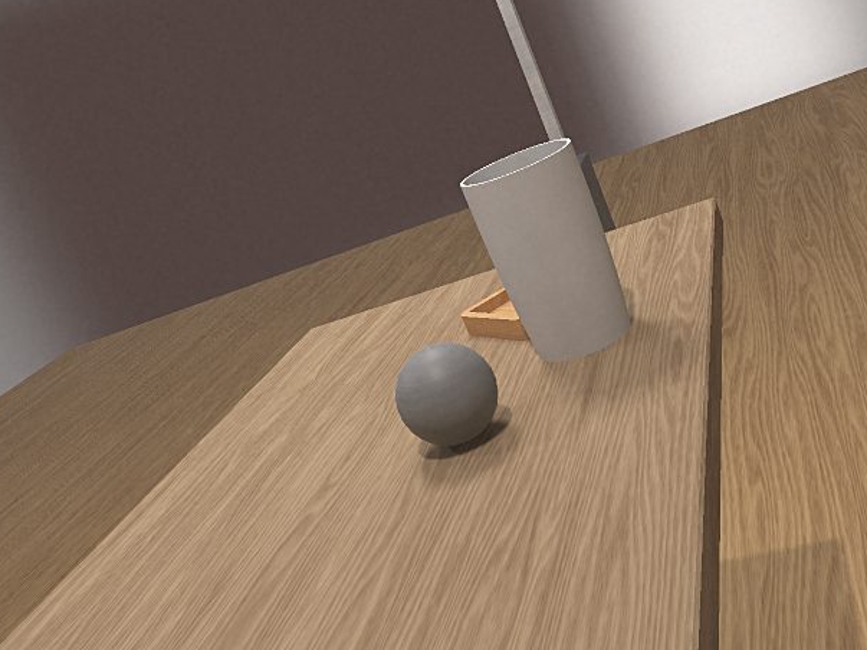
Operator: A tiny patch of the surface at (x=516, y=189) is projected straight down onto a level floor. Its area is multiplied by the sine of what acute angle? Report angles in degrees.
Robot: 0
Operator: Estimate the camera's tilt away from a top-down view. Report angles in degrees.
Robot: 75
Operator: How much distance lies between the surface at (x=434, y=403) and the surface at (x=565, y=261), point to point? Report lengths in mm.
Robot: 156
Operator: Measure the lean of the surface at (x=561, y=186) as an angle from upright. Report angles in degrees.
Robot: 0
